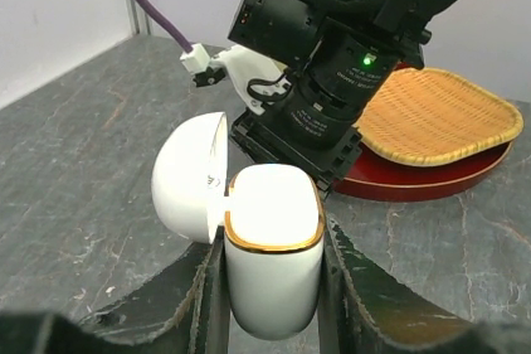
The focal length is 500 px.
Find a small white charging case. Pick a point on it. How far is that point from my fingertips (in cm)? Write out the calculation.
Where the fingertips would meet: pixel (277, 226), depth ≈ 14.9 cm
Small white charging case: pixel (271, 216), depth ≈ 11.1 cm
Forward = object depth - fingertip depth = 11.1 - 14.9 = -3.8 cm
Right of the fingertips ≈ -0.1 cm
Down from the fingertips ≈ -0.7 cm
Distance = √(forward² + right² + down²) = √((-3.8)² + (-0.1)² + (-0.7)²) = 3.9 cm
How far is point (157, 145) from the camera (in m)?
0.602
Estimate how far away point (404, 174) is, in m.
0.531
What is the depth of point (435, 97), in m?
0.655
